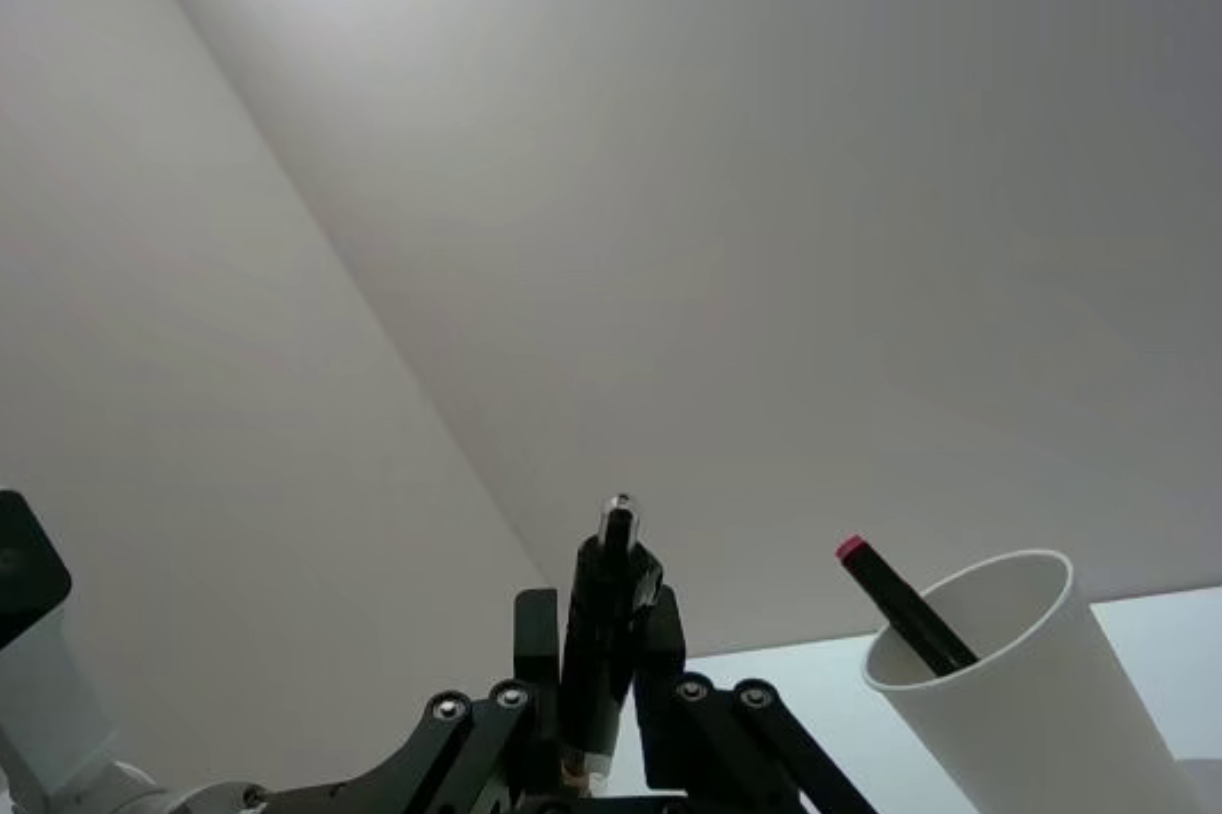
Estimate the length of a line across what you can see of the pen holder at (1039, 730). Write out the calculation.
Real span ~ 6.9 cm
Edge pixels: (968, 794), (1140, 702)
Apparent span = sqrt((1140 - 968)**2 + (794 - 702)**2) = 195 px
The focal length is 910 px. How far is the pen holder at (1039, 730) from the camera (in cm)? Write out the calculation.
Distance = focal length * real span / apparent span = 910 * 6.9 / 195 = 32.2 cm
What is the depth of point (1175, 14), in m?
0.38
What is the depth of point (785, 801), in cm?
12.5
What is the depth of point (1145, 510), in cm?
48.2
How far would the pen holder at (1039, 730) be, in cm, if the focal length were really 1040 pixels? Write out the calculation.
Distance = focal length * real span / apparent span = 1040 * 6.9 / 195 = 36.8 cm
